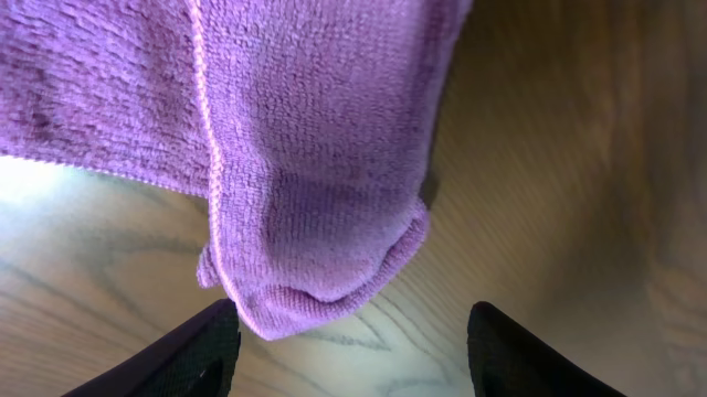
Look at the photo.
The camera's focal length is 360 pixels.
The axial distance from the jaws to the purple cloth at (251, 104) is 2.2 in.
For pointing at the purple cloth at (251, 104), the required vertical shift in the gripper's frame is up.
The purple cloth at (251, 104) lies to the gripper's left.
